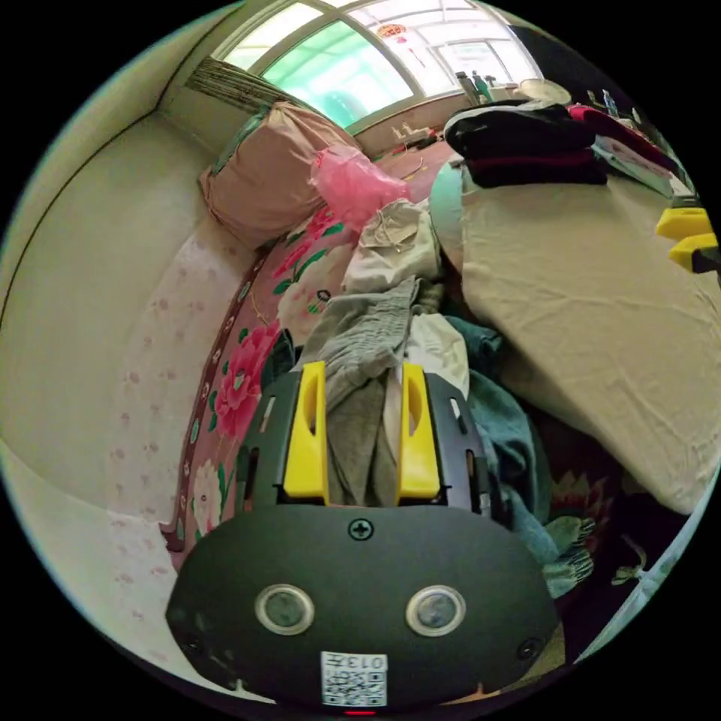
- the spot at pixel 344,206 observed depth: 0.84 metres
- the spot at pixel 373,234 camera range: 0.75 metres
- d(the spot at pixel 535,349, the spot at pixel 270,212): 2.48 metres
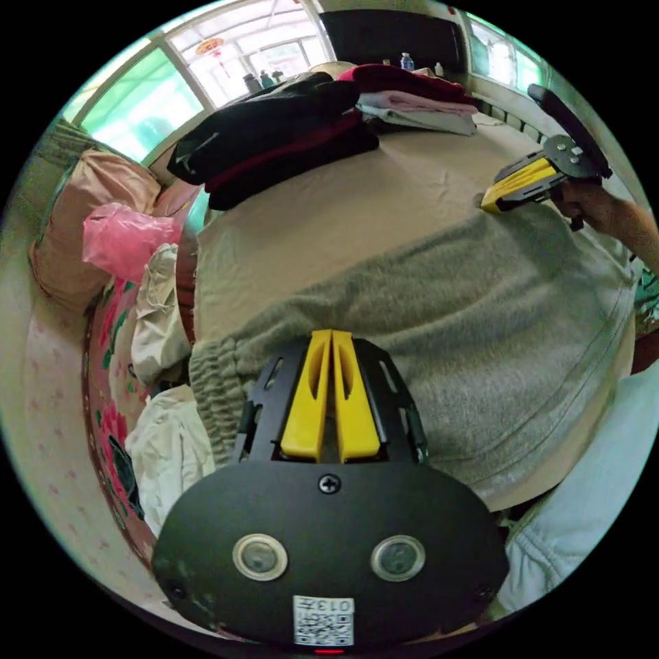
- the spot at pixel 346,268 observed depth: 0.27 metres
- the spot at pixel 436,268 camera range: 0.22 metres
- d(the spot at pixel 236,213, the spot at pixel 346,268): 0.34 metres
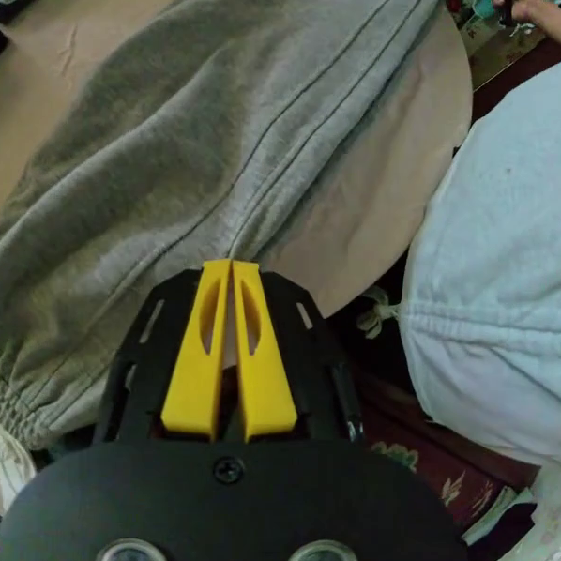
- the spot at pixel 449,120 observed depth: 0.34 metres
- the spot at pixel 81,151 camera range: 0.24 metres
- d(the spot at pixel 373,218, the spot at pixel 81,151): 0.38 metres
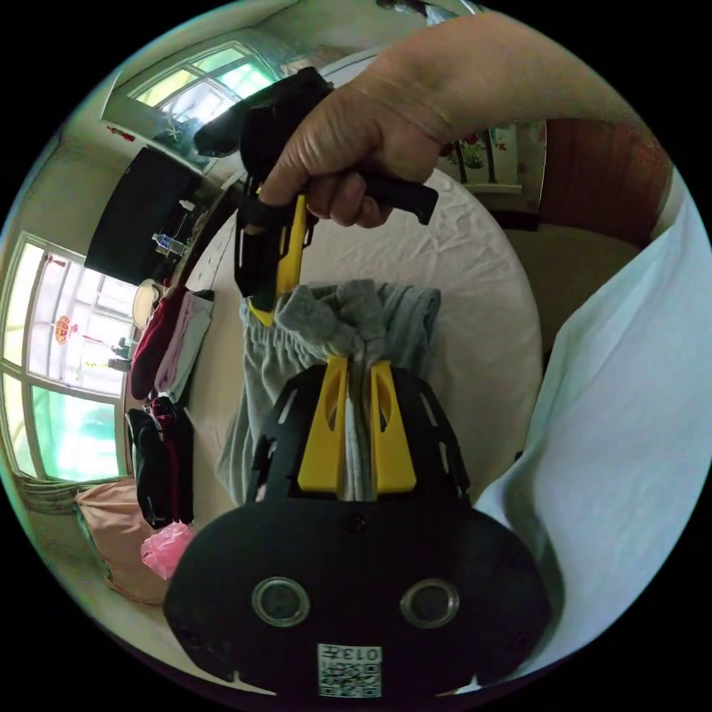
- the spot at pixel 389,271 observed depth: 0.33 metres
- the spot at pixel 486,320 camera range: 0.25 metres
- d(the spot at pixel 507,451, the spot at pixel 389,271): 0.32 metres
